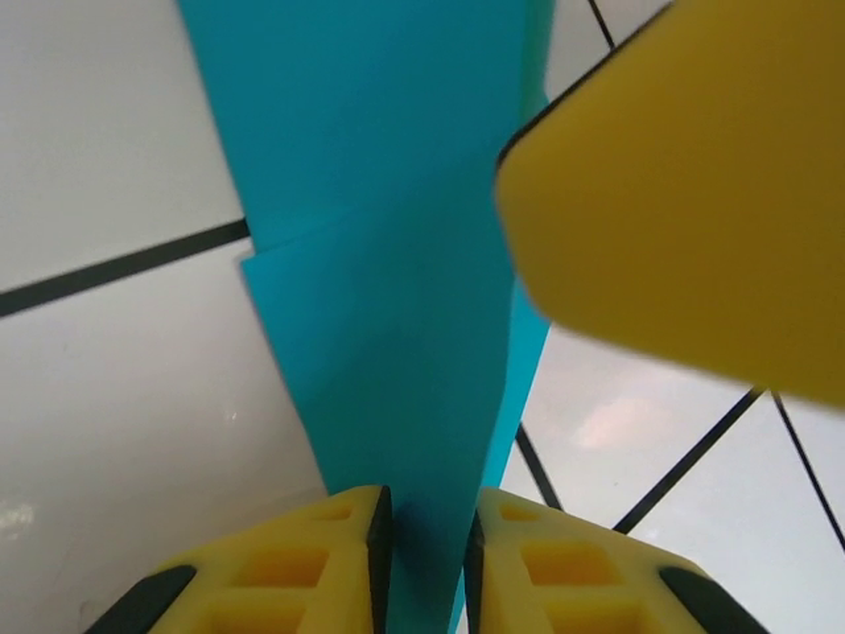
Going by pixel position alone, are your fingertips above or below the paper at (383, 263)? below
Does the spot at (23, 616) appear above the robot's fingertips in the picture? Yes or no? no
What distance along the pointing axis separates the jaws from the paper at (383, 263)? 36 mm
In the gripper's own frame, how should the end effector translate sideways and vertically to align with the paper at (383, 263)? 9 mm left, then 34 mm up
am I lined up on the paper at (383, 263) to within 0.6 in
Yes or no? no
